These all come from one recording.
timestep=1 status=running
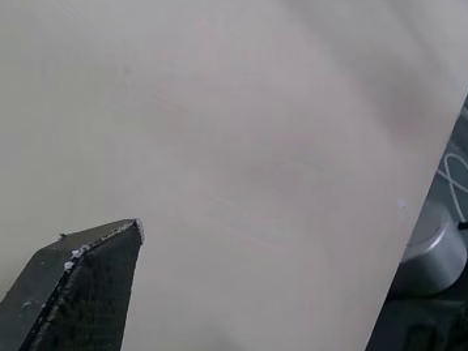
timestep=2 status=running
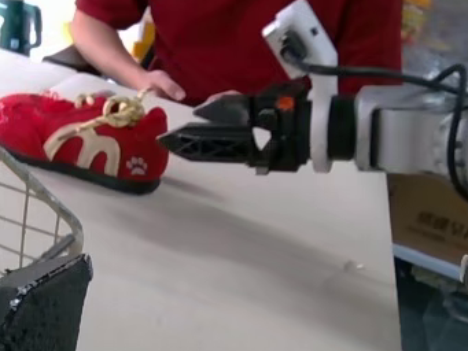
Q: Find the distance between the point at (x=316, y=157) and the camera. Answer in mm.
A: 400 mm
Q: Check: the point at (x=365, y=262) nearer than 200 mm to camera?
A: no
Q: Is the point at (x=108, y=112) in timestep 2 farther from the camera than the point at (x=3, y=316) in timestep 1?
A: yes
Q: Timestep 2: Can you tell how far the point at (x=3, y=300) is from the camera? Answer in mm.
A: 71 mm
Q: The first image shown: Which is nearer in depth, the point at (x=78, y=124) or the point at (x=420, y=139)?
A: the point at (x=78, y=124)
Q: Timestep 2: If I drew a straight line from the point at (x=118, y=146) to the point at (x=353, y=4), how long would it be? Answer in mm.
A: 616 mm
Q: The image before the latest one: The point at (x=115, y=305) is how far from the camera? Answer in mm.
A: 83 mm
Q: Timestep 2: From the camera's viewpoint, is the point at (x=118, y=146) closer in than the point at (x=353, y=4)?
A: yes
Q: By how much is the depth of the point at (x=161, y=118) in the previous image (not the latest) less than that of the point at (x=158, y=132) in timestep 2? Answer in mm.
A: 312 mm
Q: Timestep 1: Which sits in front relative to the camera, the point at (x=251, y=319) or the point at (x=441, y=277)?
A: the point at (x=251, y=319)
